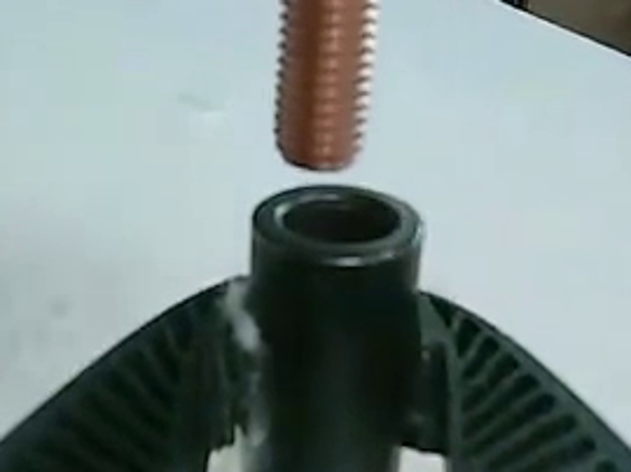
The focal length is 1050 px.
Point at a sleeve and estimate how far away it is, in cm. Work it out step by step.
Location: (333, 370)
Endpoints: (234, 359), (421, 359)
Size in pixels = 421 - 234 = 187 px
True size ≈ 2.2 cm
Depth = focal length × true size / size in pixels = 1050 × 2.2 / 187 = 12.4 cm
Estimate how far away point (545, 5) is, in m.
1.197
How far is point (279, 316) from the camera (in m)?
0.120
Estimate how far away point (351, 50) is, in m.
0.100
